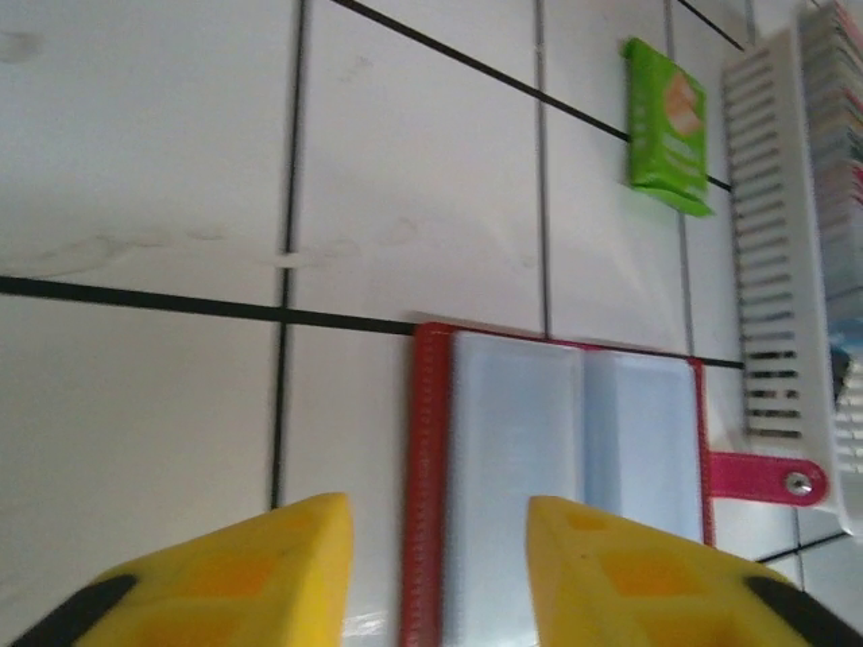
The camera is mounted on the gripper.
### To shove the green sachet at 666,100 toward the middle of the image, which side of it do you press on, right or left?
right

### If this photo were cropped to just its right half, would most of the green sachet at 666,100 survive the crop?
yes

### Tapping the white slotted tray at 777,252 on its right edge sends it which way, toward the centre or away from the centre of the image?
toward the centre

